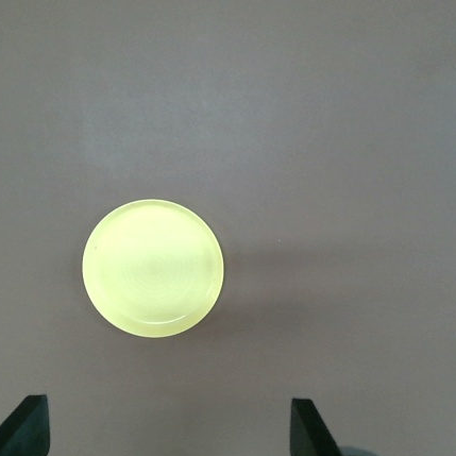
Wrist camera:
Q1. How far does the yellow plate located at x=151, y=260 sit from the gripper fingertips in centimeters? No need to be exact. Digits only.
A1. 40

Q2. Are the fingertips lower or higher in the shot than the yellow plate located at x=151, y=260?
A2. lower

